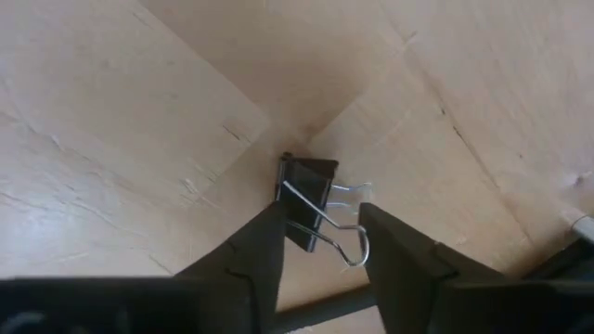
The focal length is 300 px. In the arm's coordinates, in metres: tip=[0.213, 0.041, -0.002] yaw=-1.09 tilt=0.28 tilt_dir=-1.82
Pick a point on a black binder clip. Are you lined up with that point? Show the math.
Black binder clip: at (306, 174)
Where the gripper would land: (325, 217)
Error right in the image ~ -0.006 m
Error up in the image ~ 0.017 m
Image right, in the arm's axes = (cos(yaw), sin(yaw)) = (cos(-1.09), sin(-1.09)) = (0.462, -0.887)
Image up, in the arm's axes = (-sin(yaw), cos(yaw)) = (0.887, 0.462)
Move = error right * image right + error up * image up = -0.006 * (0.462, -0.887) + 0.017 * (0.887, 0.462) = (0.012, 0.013) m
Target = tip + move = (0.213, 0.041) + (0.012, 0.013) = (0.225, 0.054) m
Length of the move = sqrt(0.012**2 + 0.013**2) = 0.018 m
Lined up (within 0.02 m)? 0.018 < 0.02, so yes
